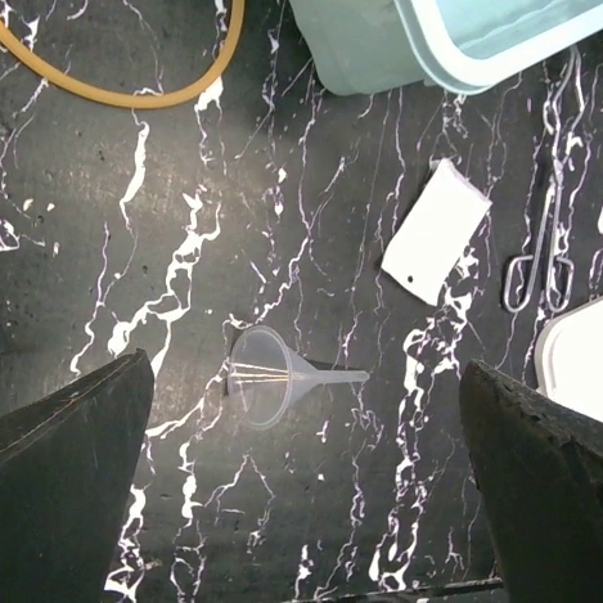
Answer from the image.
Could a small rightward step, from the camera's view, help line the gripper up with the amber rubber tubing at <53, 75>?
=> no
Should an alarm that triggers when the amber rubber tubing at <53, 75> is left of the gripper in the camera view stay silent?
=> no
